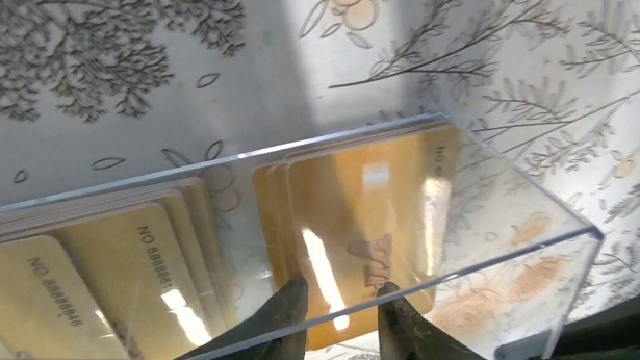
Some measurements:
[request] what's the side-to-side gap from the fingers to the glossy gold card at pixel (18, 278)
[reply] 81 millimeters left
